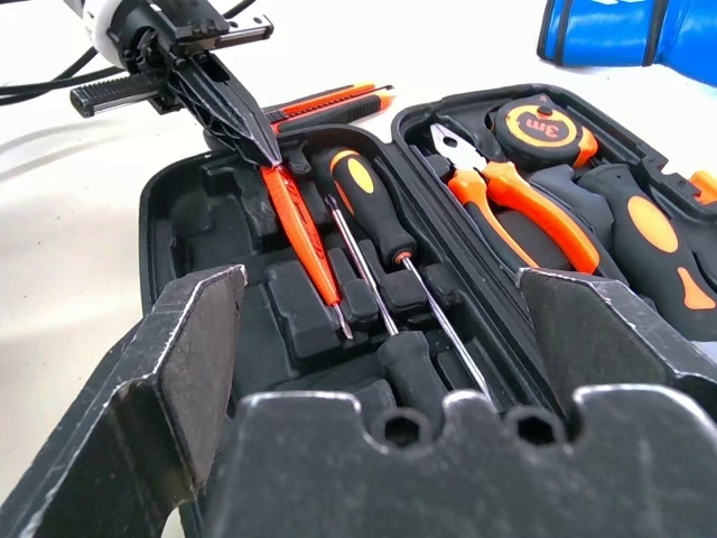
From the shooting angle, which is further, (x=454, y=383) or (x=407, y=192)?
(x=407, y=192)

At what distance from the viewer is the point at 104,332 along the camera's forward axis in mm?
214

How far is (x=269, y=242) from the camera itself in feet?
0.61

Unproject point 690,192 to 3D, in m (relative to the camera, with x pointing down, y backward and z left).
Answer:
(-0.033, -0.185, -0.144)

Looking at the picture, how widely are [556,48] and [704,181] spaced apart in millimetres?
191

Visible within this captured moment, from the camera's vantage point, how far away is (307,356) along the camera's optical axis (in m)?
0.15

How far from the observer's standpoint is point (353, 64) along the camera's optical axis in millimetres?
368

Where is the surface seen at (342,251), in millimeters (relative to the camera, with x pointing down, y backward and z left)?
(-7, -176, 4)

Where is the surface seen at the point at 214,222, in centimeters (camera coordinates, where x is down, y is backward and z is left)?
(-2.1, -19.8, 6.1)

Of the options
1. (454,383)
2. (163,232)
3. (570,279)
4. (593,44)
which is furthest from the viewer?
(593,44)

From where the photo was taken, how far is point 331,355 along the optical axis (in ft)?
0.49

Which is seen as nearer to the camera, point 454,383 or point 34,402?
point 454,383

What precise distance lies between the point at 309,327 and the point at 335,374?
1.9 cm

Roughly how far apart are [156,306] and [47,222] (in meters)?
0.24

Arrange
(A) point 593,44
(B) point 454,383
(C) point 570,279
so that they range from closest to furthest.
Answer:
(C) point 570,279
(B) point 454,383
(A) point 593,44

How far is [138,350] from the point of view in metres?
0.06

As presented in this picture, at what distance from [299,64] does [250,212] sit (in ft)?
0.78

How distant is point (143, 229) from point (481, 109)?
0.18m

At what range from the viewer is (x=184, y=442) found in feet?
0.21

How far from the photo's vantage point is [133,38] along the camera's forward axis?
194 millimetres

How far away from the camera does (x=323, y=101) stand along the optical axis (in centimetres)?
27.3

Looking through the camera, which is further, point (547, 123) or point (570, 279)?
point (547, 123)

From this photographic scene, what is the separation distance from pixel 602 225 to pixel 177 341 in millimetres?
173
